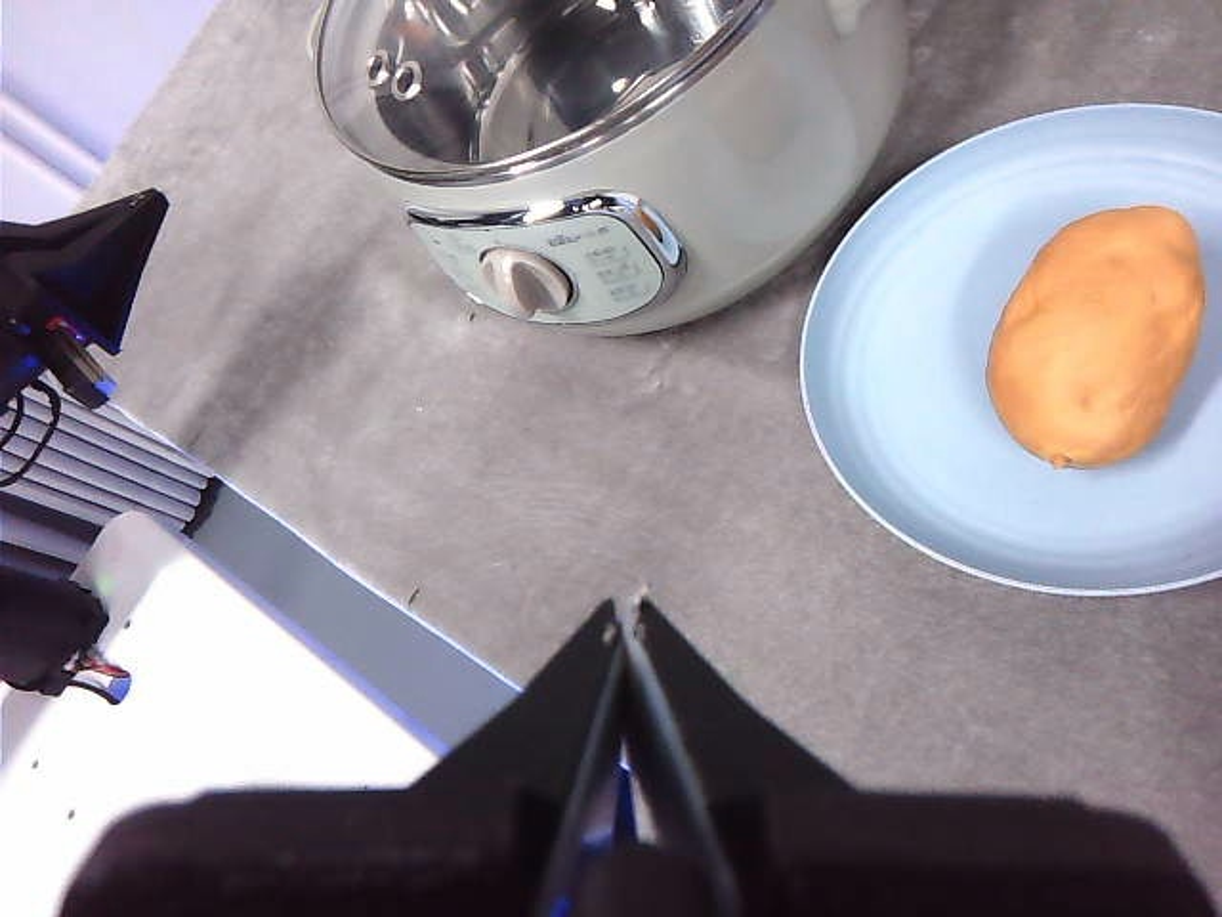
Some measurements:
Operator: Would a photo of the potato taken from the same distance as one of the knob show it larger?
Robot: yes
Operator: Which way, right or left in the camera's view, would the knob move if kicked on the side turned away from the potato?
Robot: right
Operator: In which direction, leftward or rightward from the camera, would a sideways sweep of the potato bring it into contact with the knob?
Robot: leftward
